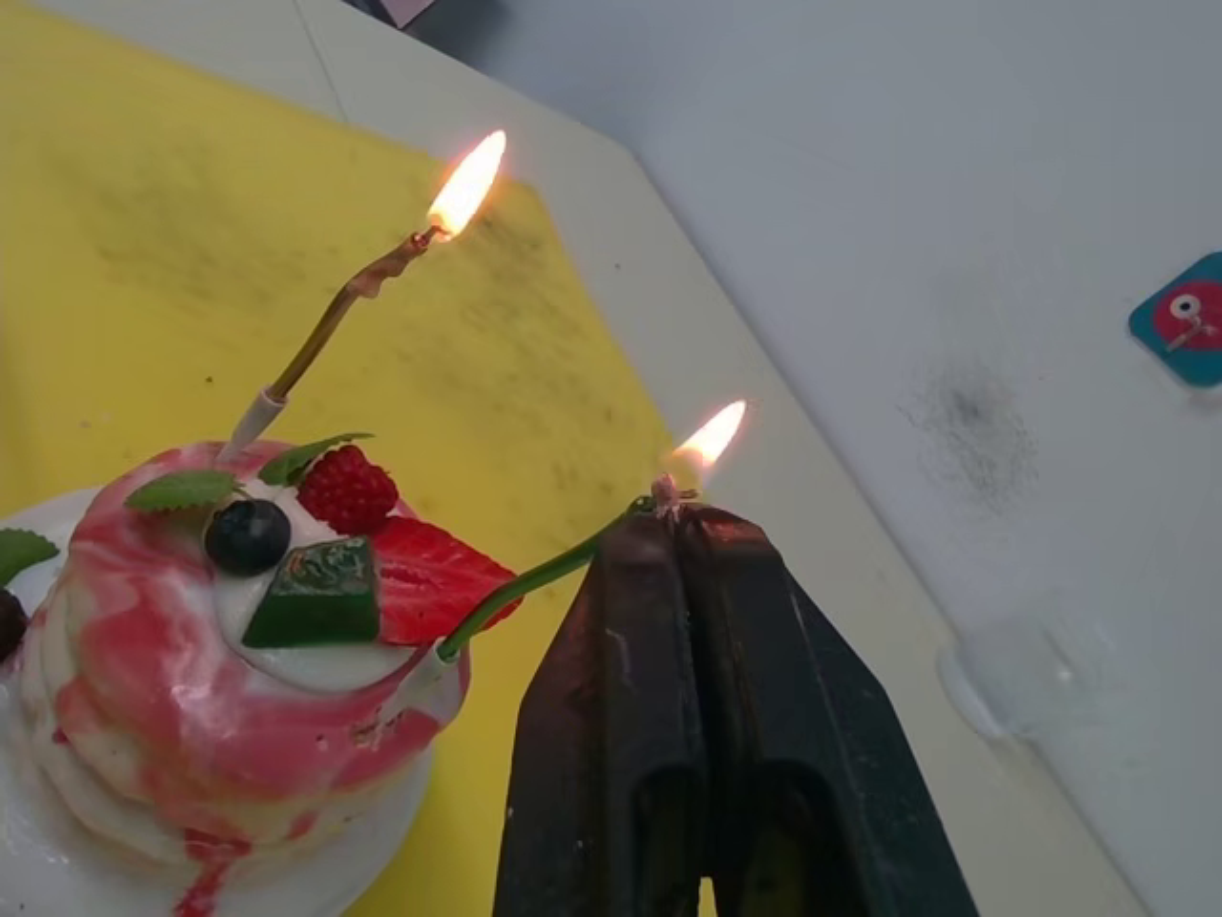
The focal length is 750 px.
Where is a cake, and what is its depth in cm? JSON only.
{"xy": [205, 746], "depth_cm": 12.8}
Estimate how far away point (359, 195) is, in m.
0.393
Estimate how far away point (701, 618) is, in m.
0.074
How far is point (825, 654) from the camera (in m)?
0.070
